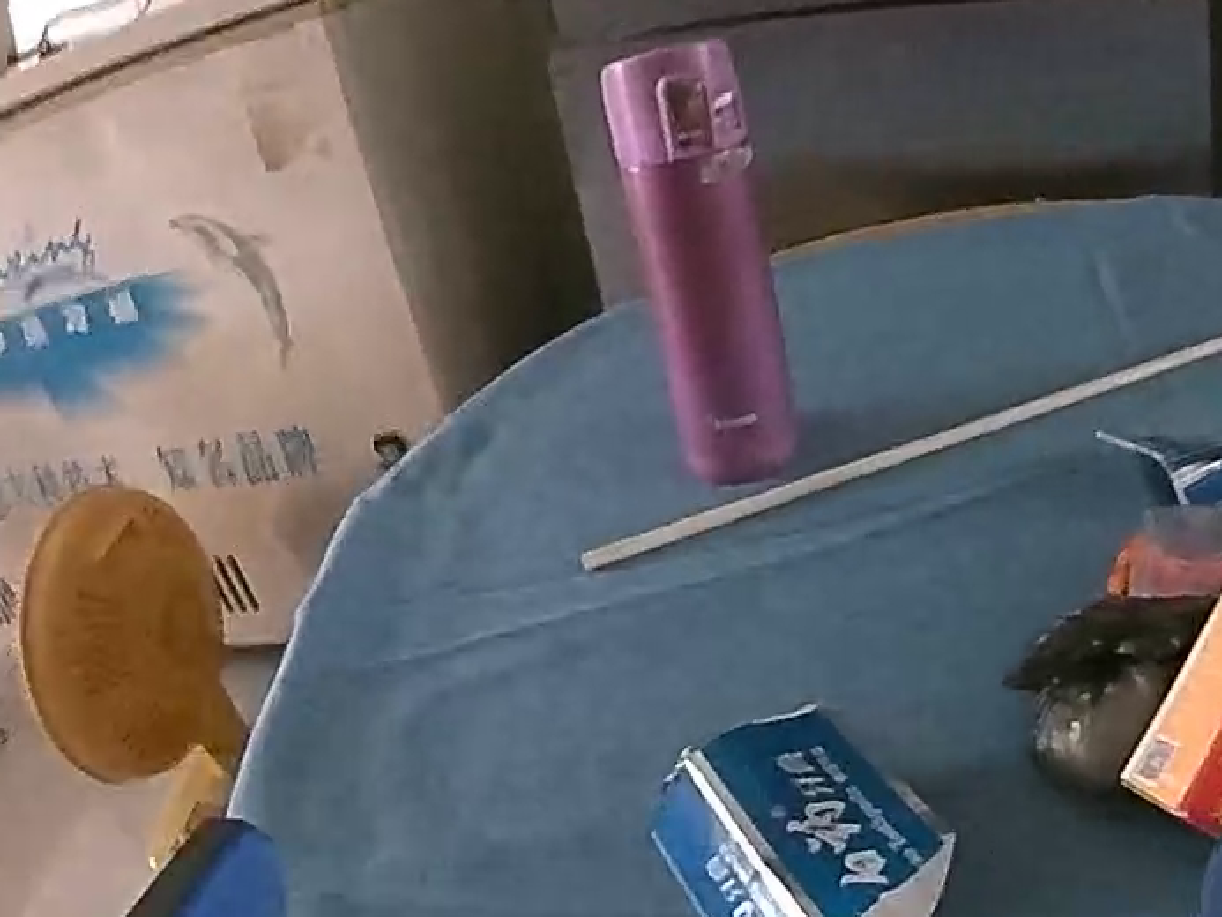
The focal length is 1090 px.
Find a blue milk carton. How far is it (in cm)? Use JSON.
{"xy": [799, 872], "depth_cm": 32.3}
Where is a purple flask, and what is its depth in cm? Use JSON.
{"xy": [699, 268], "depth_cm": 51.5}
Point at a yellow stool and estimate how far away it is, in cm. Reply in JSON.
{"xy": [117, 656], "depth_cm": 104.6}
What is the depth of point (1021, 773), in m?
0.38
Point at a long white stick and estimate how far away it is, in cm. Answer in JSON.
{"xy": [990, 427], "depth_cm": 57.9}
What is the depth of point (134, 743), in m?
1.07
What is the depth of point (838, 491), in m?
0.55
